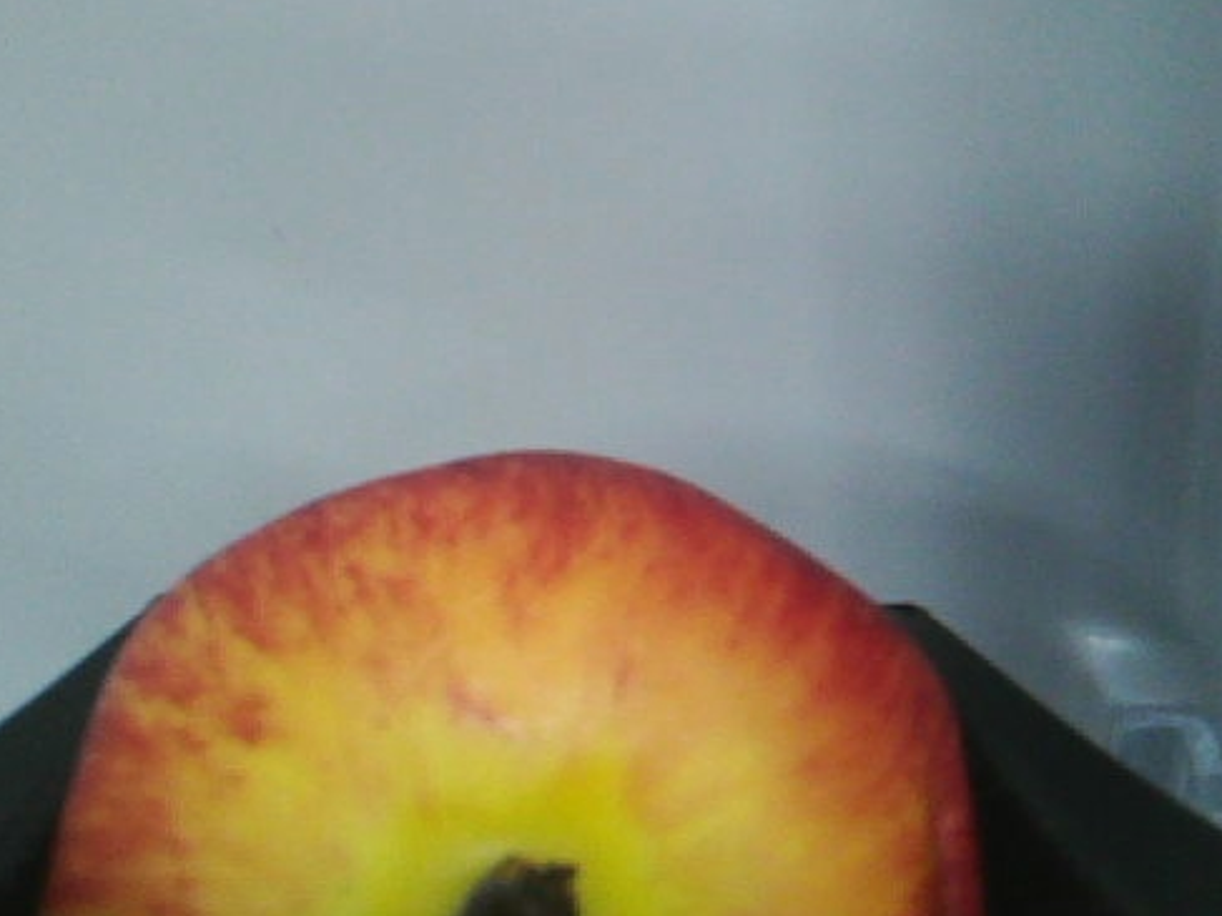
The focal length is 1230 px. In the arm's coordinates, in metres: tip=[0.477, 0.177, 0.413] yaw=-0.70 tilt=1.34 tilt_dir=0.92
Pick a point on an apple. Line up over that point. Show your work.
Apple: at (518, 673)
Where the gripper would land: (545, 689)
Offset right in the picture ≈ 0.004 m
Offset up in the picture ≈ -0.028 m
Picture right, in the arm's axes = (cos(yaw), sin(yaw)) = (cos(-0.70), sin(-0.70)) = (0.765, -0.644)
Picture up, in the arm's axes = (-sin(yaw), cos(yaw)) = (0.644, 0.765)
Move = offset right · picture right + offset up · picture up = 0.004 · (0.765, -0.644) + (-0.028) · (0.644, 0.765) = (-0.015, -0.024) m
Goal = tip + move = (0.477, 0.177) + (-0.015, -0.024) = (0.462, 0.153) m
Distance to move = √((-0.015)² + (-0.024)²) = 0.028 m
Lined up before the move (within 0.02 m)? 0.028 ≥ 0.02, so no
